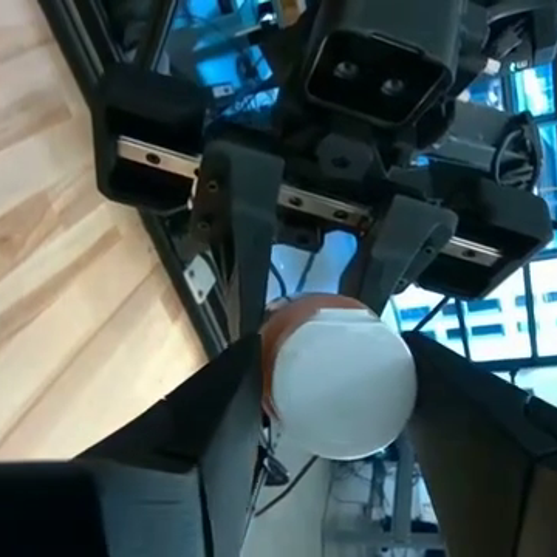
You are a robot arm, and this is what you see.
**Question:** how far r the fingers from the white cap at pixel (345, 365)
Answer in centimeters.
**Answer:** 1.6 cm.

